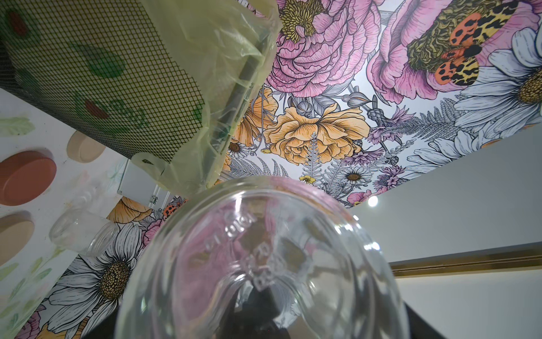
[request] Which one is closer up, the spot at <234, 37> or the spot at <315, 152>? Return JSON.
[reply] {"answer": "spot at <234, 37>"}
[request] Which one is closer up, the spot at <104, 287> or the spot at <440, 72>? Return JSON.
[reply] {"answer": "spot at <440, 72>"}
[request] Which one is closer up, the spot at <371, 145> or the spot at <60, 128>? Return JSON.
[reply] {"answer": "spot at <60, 128>"}
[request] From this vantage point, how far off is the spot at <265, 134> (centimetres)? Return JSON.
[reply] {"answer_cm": 73.4}
